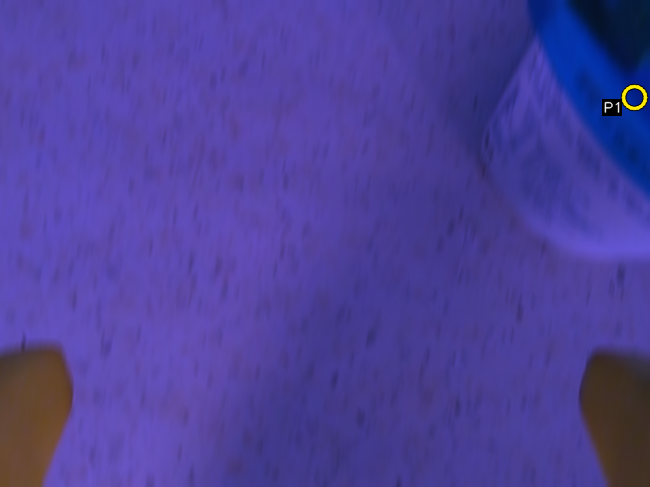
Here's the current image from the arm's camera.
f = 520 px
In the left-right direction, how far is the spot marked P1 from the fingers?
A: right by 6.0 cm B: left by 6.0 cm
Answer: A
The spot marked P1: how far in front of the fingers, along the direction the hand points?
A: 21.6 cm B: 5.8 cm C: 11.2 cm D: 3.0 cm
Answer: D
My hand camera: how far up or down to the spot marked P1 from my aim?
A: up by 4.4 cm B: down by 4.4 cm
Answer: A
